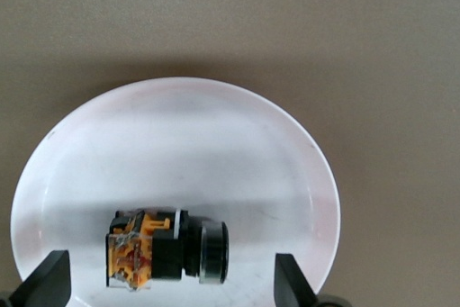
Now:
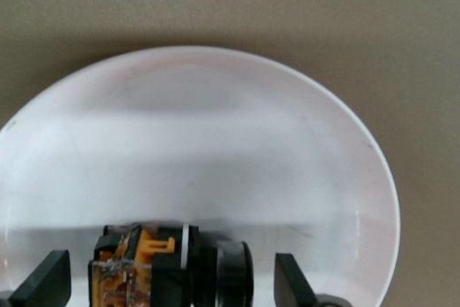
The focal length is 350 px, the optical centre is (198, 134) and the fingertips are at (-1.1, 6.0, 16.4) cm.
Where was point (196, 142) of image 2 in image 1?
[185, 146]
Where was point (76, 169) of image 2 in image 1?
[95, 167]
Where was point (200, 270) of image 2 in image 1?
[189, 241]
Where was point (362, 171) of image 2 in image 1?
[311, 167]
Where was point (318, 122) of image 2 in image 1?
[276, 130]
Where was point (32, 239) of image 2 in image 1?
[61, 221]
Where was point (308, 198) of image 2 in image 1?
[271, 188]
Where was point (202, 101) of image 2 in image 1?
[189, 115]
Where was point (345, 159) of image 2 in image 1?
[298, 157]
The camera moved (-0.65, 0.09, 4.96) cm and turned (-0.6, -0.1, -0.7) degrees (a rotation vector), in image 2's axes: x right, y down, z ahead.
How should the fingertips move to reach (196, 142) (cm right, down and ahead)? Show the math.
Match in image 1: (185, 146)
Lens distortion: small
With the camera's turn undone = (185, 146) rotated by (0.6, 0.1, 0.7) degrees = (185, 142)
Parallax in x = 185 - 196 = -11 px
Pixels from centre = 185 - 198 = -13 px
Depth = (focal length * move right - pixels from centre * move ahead) / parallax = (350 * (-0.65) - (-13) * 4.96) / (-11) = (-227.5 - (-64.48)) / (-11) = -163.02 / (-11) = 14.8 cm
Right of the camera = (x - centre x) * depth / focal length = (196 - 198) * 14.8 / 350 = -0.1 cm
Down from the camera = (y - centre y) * depth / focal length = (142 - 134) * 14.8 / 350 = 0.3 cm
From the fingertips = (right, down, depth) - fingertips = (-0.1, 0.3, 14.8) - (-1.1, 6.0, 16.4) = (1.0, -5.7, -1.6) cm
Between the fingers? no
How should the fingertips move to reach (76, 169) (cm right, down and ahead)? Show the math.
Match in image 1: (95, 167)
Lens distortion: small
With the camera's turn undone = (95, 167) rotated by (0.6, 0.1, 0.7) degrees = (95, 162)
Parallax in x = 95 - 76 = 19 px
Pixels from centre = 95 - 198 = -103 px
Depth = (focal length * move right - pixels from centre * move ahead) / parallax = (350 * (-0.65) - (-103) * 4.96) / 19 = (-227.5 - (-510.88)) / 19 = 283.38 / 19 = 14.9 cm
Right of the camera = (x - centre x) * depth / focal length = (76 - 198) * 14.9 / 350 = -5.2 cm
Down from the camera = (y - centre y) * depth / focal length = (169 - 134) * 14.9 / 350 = 1.5 cm
From the fingertips = (right, down, depth) - fingertips = (-5.2, 1.5, 14.9) - (-1.1, 6.0, 16.4) = (-4.1, -4.5, -1.5) cm
Between the fingers? no
